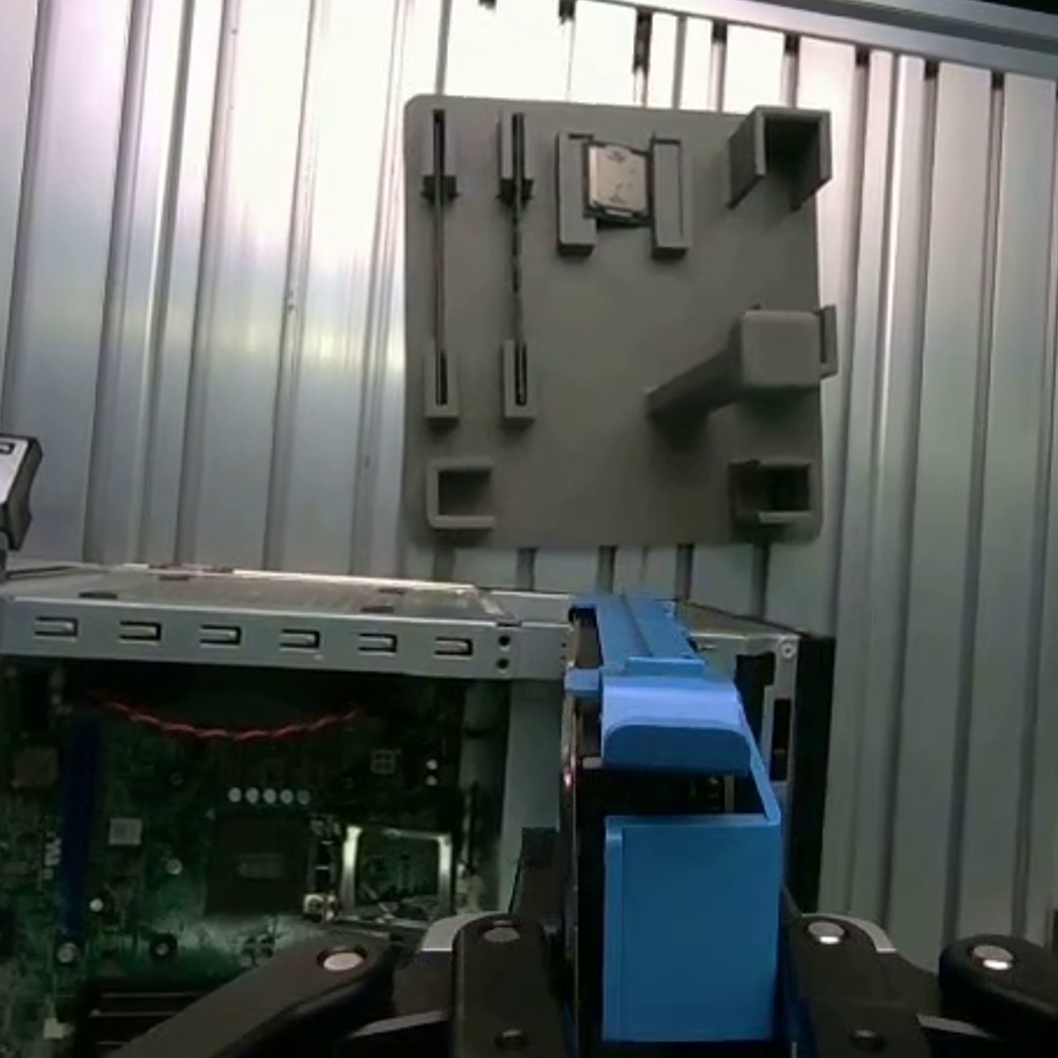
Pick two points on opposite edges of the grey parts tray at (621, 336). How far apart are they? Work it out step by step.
True size ≈ 21.6 cm
Opposite edges: (619, 544), (621, 109)
Size in pixels = √((621 - 619)² + (544 - 109)²) = 435 px
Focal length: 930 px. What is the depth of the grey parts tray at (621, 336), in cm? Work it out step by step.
Depth = focal length × true size / size in pixels = 930 × 21.6 / 435 = 46.2 cm
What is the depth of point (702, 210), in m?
0.462
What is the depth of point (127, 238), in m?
0.426
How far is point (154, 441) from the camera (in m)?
0.426
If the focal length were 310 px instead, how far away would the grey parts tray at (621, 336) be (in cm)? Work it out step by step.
Depth = focal length × true size / size in pixels = 310 × 21.6 / 435 = 15.4 cm
